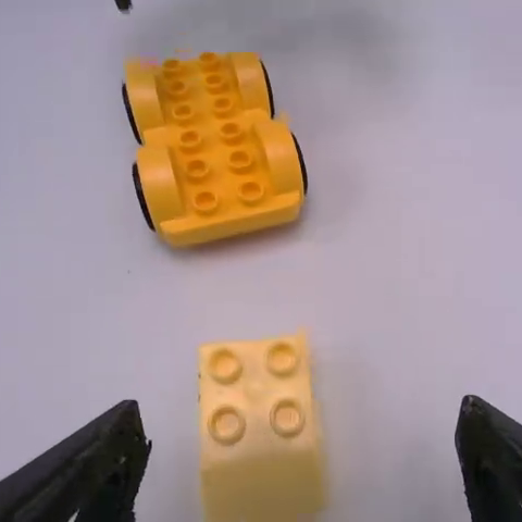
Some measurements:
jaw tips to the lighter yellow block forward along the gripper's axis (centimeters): 0.7
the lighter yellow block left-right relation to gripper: left
